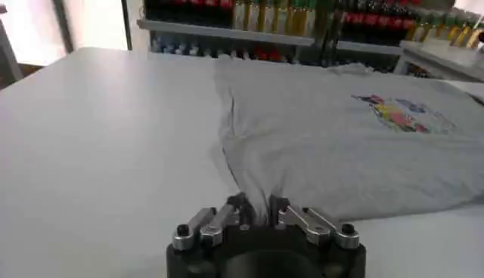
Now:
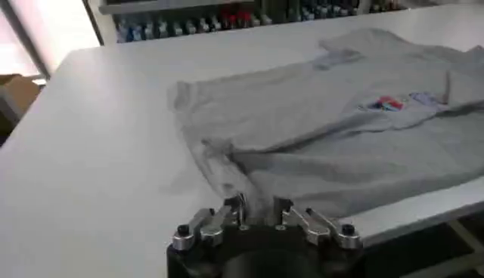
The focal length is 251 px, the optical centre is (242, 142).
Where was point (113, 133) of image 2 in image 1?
[73, 140]
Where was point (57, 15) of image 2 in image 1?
[102, 23]
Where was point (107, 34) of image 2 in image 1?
[140, 45]
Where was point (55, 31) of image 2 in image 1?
[95, 36]
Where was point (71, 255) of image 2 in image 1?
out of view
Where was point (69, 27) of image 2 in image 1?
[109, 35]
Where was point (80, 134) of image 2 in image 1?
[34, 132]
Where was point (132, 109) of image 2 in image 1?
[112, 118]
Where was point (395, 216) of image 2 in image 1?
out of view
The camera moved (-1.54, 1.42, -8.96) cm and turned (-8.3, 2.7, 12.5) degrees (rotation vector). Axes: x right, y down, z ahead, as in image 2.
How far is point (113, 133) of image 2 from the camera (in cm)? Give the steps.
Match in image 1: (73, 140)
Lens distortion: small
Corrected for the turn = (73, 140) rotated by (8.3, -2.7, -12.5) degrees = (55, 142)
Disparity in x = 55 - 113 = -58 px
Pixels from centre = 55 - 242 = -187 px
Depth = (focal length × move right - pixels from centre × move ahead) / disparity = (251 × (-1.54) - (-187) × (-8.96)) / (-58) = (-386.54 - 1675.52) / (-58) = -2062.06 / (-58) = 35.6 cm
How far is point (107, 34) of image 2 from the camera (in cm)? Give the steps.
Match in image 1: (140, 45)
Lens distortion: small
Corrected for the turn = (140, 45) rotated by (8.3, -2.7, -12.5) degrees = (94, 27)
Disparity in x = 94 - 107 = -13 px
Pixels from centre = 94 - 242 = -148 px
Depth = (focal length × move right - pixels from centre × move ahead) / disparity = (251 × (-1.54) - (-148) × (-8.96)) / (-13) = (-386.54 - 1326.08) / (-13) = -1712.62 / (-13) = 131.7 cm
